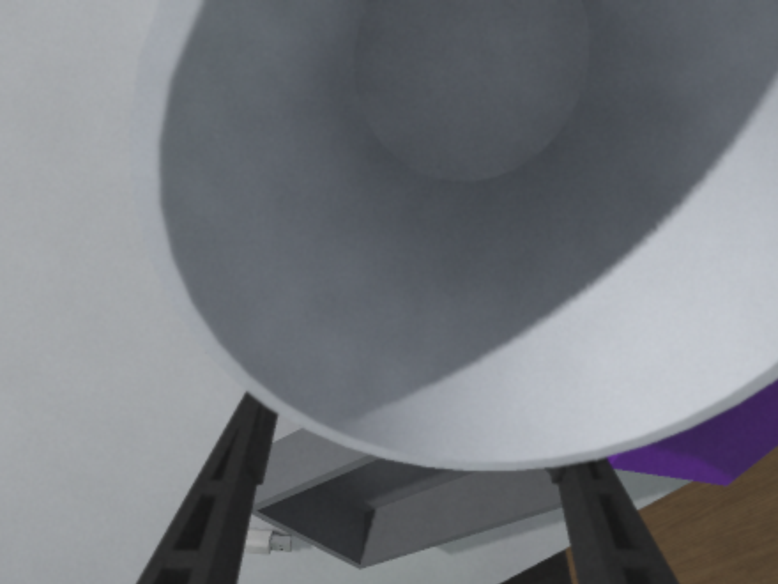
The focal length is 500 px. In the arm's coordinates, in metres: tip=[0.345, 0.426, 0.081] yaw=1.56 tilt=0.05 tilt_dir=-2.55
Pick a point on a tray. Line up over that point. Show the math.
Tray: at (388, 499)
Spot straight below the gripper: (412, 255)
Gap right in the image ≈ -0.012 m
Gap up in the image ≈ -0.159 m
Image right, in the arm's axes = (cos(yaw), sin(yaw)) = (cos(1.56), sin(1.56)) = (0.011, 1.000)
Image up, in the arm's axes = (-sin(yaw), cos(yaw)) = (-1.000, 0.011)
Move = gap right × image right + gap up × image up = -0.012 × (0.011, 1.000) + (-0.159) × (-1.000, 0.011) = (0.159, -0.014) m
Goal = tip + move = (0.345, 0.426) + (0.159, -0.014) = (0.504, 0.412) m
Length of the move = √(0.159² + (-0.014)²) = 0.160 m
Lined up before the move (within 0.02 m)? 0.160 ≥ 0.02, so no
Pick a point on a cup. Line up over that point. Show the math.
Cup: at (533, 204)
Spot straight below the gripper: (412, 255)
Gap right in the image ≈ 0.032 m
Gap up in the image ≈ 0.031 m
Image right, in the arm's axes = (cos(yaw), sin(yaw)) = (cos(1.56), sin(1.56)) = (0.011, 1.000)
Image up, in the arm's axes = (-sin(yaw), cos(yaw)) = (-1.000, 0.011)
Move = gap right × image right + gap up × image up = 0.032 × (0.011, 1.000) + 0.031 × (-1.000, 0.011) = (-0.031, 0.032) m
Goal = tip + move = (0.345, 0.426) + (-0.031, 0.032) = (0.314, 0.458) m
Length of the move = √((-0.031)² + 0.032²) = 0.045 m
Lined up before the move (within 0.02 m)? 0.045 ≥ 0.02, so no
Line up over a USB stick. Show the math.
USB stick: at (266, 542)
Spot straight below the gripper: (412, 255)
Gap right in the image ≈ -0.087 m
Gap up in the image ≈ -0.203 m
Image right, in the arm's axes = (cos(yaw), sin(yaw)) = (cos(1.56), sin(1.56)) = (0.011, 1.000)
Image up, in the arm's axes = (-sin(yaw), cos(yaw)) = (-1.000, 0.011)
Move = gap right × image right + gap up × image up = -0.087 × (0.011, 1.000) + (-0.203) × (-1.000, 0.011) = (0.202, -0.089) m
Goal = tip + move = (0.345, 0.426) + (0.202, -0.089) = (0.547, 0.337) m
Length of the move = √(0.202² + (-0.089)²) = 0.221 m
Lined up before the move (within 0.02 m)? 0.221 ≥ 0.02, so no
